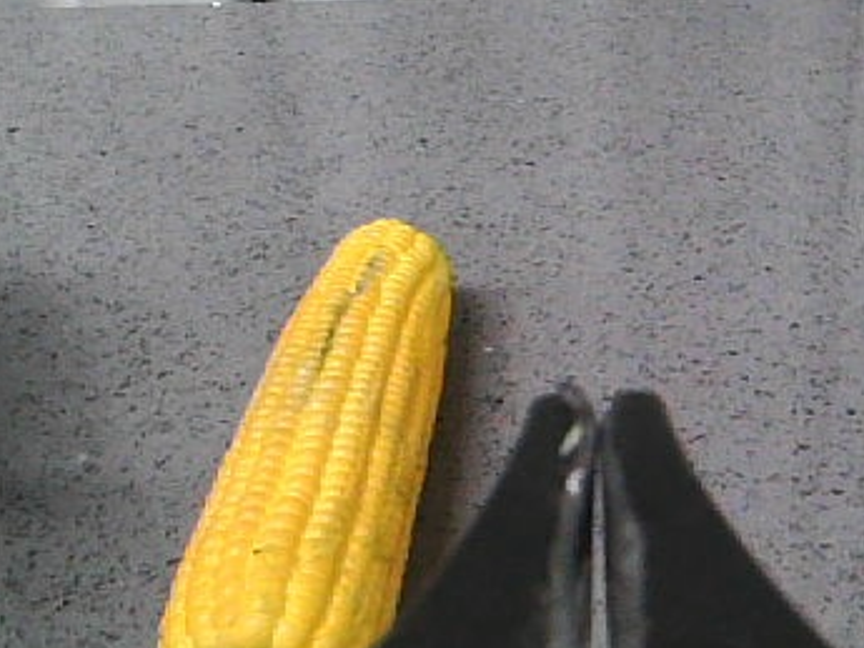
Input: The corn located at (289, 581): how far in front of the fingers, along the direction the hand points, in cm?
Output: 11.6 cm
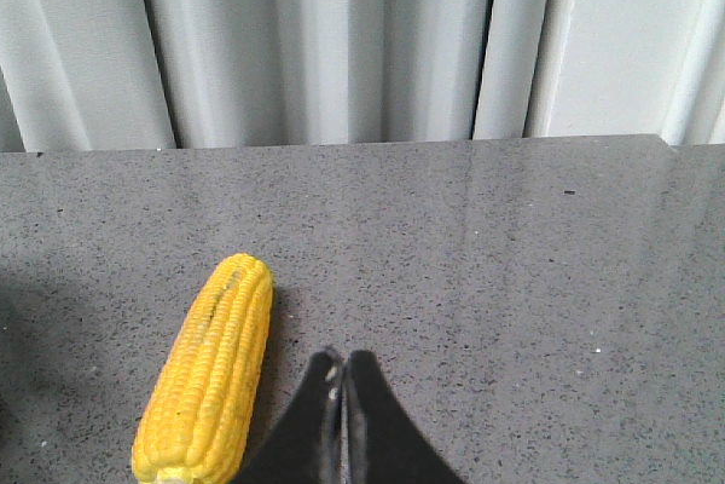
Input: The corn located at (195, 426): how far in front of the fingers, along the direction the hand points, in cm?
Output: 11.8 cm
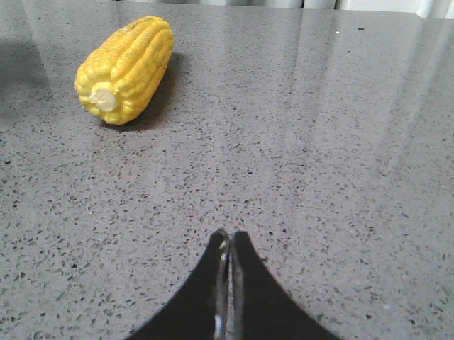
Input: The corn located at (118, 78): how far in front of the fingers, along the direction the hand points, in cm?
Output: 13.3 cm
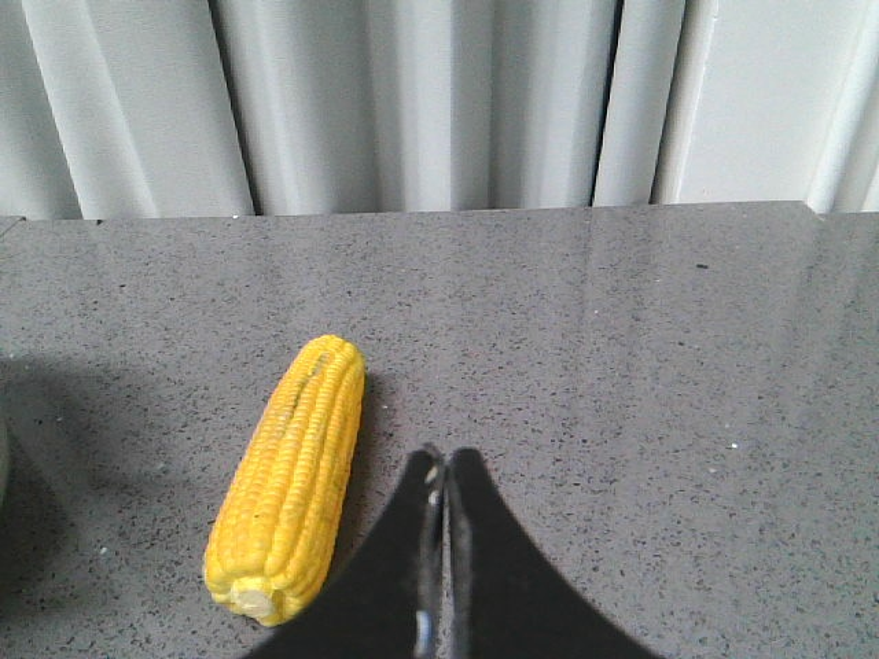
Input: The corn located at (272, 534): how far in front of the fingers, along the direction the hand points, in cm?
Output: 11.7 cm
